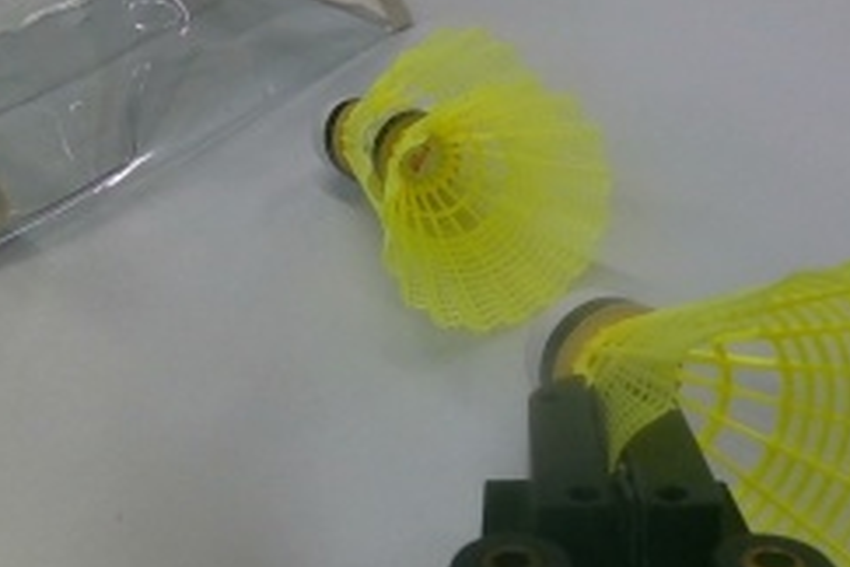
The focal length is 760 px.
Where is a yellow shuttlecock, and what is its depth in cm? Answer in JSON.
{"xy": [470, 148], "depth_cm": 22.6}
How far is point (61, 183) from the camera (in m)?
0.29
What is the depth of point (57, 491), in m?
0.20
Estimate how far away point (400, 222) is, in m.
0.21
